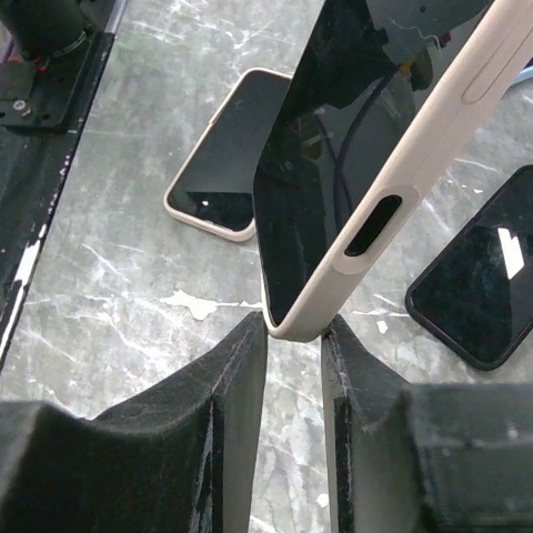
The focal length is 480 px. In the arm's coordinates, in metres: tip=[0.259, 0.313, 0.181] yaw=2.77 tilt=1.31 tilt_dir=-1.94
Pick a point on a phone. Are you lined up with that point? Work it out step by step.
Phone: pixel (482, 294)
Where the gripper would land, going straight down: (294, 324)
Offset right in the picture ≈ 0.109 m
Offset up in the picture ≈ 0.069 m
Picture right, in the arm's axes = (cos(yaw), sin(yaw)) = (cos(2.77), sin(2.77)) = (-0.932, 0.363)
Picture up, in the arm's axes = (-sin(yaw), cos(yaw)) = (-0.363, -0.932)
Move = offset right × picture right + offset up × picture up = 0.109 × (-0.932, 0.363) + 0.069 × (-0.363, -0.932) = (-0.127, -0.025) m
Target = tip + move = (0.259, 0.313) + (-0.127, -0.025) = (0.132, 0.288) m
Distance to move = √((-0.127)² + (-0.025)²) = 0.129 m
Lined up (within 0.02 m)? 0.129 ≥ 0.02, so no
